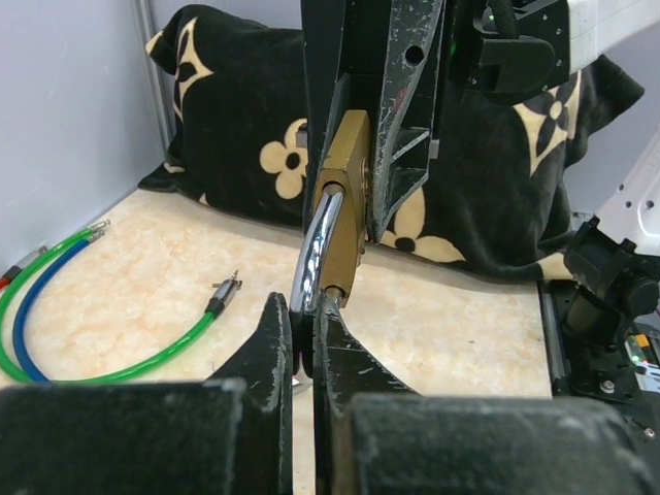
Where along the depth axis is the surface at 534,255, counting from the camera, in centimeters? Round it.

62

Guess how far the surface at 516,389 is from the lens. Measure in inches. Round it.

20

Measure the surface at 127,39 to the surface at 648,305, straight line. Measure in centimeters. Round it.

87

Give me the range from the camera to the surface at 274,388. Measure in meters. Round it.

0.07

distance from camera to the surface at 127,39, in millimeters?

778

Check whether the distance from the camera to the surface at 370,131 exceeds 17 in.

No.

